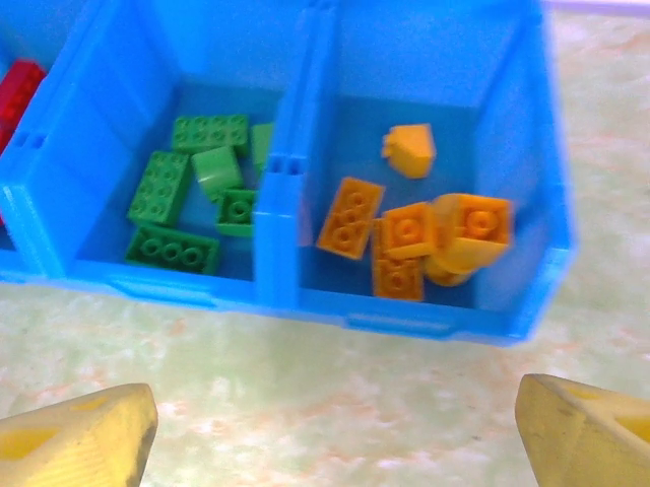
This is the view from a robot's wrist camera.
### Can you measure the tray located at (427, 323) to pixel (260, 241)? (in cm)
~11 centimeters

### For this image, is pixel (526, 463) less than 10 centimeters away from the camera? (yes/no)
No

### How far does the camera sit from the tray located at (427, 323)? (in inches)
~10 inches

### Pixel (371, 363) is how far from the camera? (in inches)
~11 inches

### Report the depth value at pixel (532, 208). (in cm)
~23 centimeters

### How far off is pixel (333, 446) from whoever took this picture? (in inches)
~10 inches

